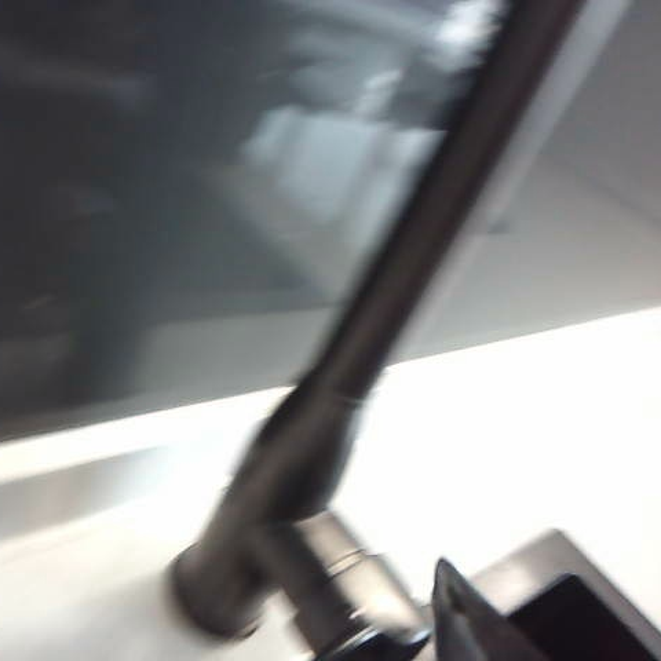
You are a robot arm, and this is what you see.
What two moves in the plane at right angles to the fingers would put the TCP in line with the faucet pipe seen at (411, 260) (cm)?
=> Jog 5.1 centimeters right and 1.2 centimeters up.
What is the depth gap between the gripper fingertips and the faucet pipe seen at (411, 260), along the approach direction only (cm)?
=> It's 9.8 centimeters.
